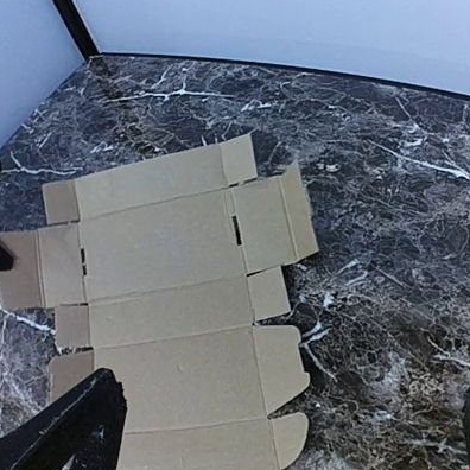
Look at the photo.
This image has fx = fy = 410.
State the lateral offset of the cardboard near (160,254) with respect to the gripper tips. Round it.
15 cm to the left.
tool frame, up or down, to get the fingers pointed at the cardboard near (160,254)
Down.
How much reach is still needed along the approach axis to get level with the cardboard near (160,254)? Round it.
29 cm.
